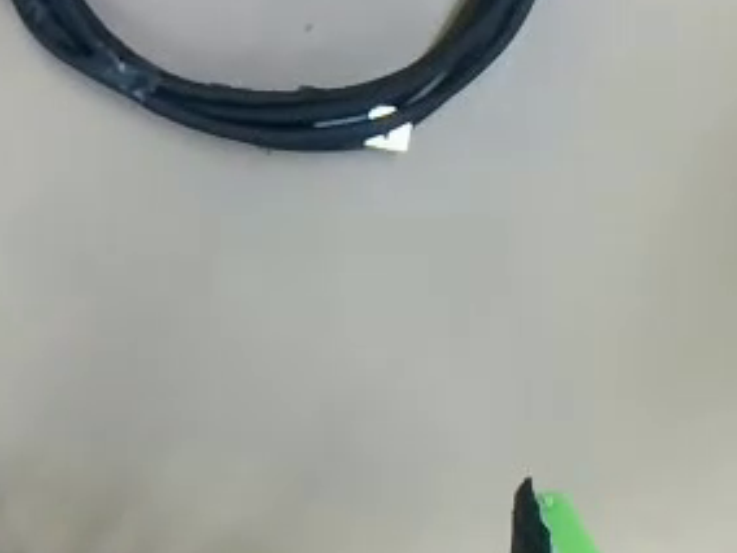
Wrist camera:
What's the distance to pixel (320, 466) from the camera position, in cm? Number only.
29.2
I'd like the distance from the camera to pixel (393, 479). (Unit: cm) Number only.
29.5
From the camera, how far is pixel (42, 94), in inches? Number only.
10.2
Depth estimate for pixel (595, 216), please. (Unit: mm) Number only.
284
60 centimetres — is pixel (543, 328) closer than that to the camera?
yep
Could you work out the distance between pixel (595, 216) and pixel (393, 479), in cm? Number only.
10.4
